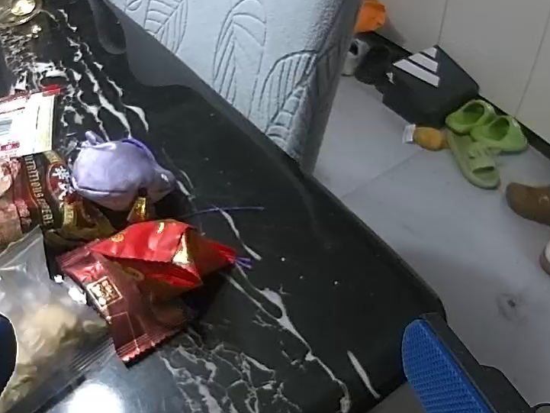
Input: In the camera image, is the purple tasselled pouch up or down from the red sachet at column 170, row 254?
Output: up
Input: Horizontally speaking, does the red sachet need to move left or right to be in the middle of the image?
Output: right
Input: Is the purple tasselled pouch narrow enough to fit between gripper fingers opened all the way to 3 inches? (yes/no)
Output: yes
